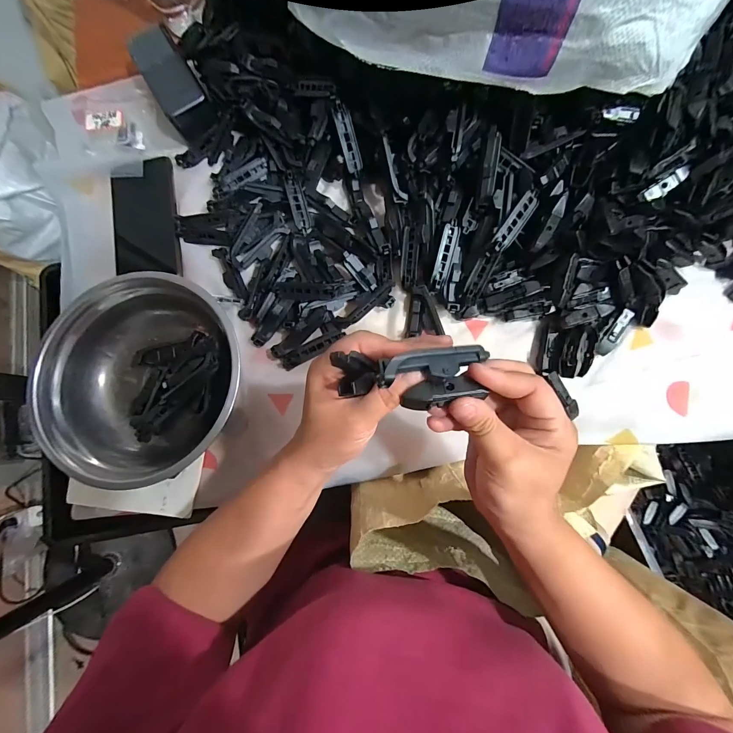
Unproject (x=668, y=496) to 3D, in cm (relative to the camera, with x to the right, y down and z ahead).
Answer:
(61.7, 26.5, 68.1)

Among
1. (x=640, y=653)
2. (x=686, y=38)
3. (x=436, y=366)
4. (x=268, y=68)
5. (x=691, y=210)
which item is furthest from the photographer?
(x=268, y=68)

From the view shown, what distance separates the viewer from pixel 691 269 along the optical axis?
363 millimetres

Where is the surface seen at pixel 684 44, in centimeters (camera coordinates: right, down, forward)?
(24.4, -24.6, 25.5)

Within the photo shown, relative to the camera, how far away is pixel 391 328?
0.376 m

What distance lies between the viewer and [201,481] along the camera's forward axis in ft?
1.195

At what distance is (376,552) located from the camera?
32.9cm

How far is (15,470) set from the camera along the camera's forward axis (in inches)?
37.98

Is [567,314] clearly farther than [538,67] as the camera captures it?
Yes

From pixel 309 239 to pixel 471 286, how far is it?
193mm

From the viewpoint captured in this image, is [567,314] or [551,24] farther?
[567,314]

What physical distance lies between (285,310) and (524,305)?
260 mm

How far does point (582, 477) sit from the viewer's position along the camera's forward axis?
332 millimetres

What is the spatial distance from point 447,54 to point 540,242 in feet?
0.596

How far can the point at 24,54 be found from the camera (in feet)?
2.413

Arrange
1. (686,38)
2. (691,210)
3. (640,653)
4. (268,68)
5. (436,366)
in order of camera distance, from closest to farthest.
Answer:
1. (436,366)
2. (640,653)
3. (686,38)
4. (691,210)
5. (268,68)

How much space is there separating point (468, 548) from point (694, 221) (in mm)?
407

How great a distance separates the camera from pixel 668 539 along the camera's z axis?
671 millimetres

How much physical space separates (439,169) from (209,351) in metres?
0.314

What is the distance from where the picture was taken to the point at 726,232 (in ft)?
1.095

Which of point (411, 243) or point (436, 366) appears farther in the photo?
point (411, 243)

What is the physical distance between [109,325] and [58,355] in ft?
0.174

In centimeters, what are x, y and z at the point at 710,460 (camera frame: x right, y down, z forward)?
(70.4, 19.3, 68.3)
